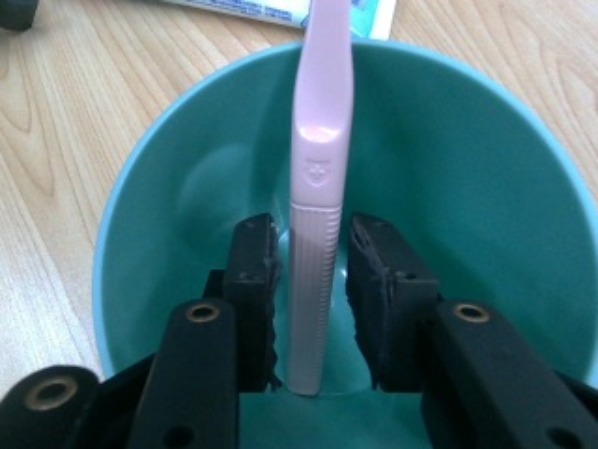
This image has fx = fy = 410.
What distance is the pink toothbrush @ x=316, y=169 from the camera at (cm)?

Around 7.4 cm.

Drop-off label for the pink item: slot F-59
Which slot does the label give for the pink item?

Slot F-59

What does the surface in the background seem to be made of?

It seems to be made of light wood or a wood-look laminate.

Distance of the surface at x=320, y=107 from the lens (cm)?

Somewhere near 7.0 cm.

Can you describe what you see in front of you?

I'm looking down into a round teal container on a light wood-grain surface, with a long pink handle, probably a toothbrush, between my two dark gripper fingers. Part of a white and blue tube-like item shows at the top edge, and a small dark object is in the upper left corner.

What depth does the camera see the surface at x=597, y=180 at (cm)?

It's roughly 17.5 cm from the lens.

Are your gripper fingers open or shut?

Partly open

